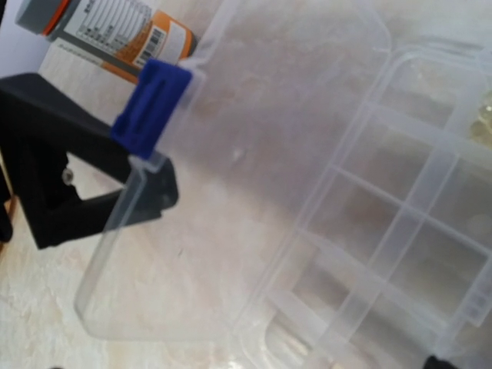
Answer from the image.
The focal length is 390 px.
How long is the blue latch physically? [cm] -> 2.4
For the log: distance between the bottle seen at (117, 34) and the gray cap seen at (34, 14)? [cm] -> 4.8
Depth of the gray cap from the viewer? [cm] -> 19.2
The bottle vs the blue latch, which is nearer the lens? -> blue latch
